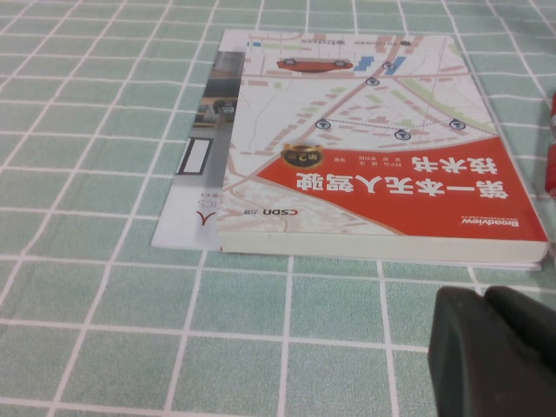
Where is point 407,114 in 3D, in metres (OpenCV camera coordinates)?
(0.103, -0.078, 0.406)

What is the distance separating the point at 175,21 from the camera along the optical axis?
57.9cm

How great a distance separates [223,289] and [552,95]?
0.34 m

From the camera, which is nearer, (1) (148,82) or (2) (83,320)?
(2) (83,320)

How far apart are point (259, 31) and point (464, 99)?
0.22m

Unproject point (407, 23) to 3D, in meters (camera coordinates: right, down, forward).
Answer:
(0.145, -0.207, 0.569)

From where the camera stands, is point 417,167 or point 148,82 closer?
point 417,167

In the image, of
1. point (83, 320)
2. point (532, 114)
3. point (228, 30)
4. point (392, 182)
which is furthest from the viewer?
point (228, 30)

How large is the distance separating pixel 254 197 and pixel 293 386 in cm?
12.1

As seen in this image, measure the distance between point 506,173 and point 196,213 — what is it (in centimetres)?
20.4

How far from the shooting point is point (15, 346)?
265 mm

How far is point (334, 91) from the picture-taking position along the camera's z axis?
1.418 ft

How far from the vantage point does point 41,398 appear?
243 millimetres

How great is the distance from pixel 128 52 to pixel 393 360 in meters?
0.40

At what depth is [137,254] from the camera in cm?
31.4

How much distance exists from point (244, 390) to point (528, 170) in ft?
0.84

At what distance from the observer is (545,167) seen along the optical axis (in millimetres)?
375

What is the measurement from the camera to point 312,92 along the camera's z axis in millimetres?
431

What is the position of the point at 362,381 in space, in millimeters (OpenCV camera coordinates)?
(43, 79, 251)

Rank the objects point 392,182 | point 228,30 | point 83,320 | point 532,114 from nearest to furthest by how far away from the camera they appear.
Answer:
point 83,320, point 392,182, point 532,114, point 228,30

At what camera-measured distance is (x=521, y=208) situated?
322mm

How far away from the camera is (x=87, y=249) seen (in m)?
0.32

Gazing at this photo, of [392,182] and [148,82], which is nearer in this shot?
[392,182]
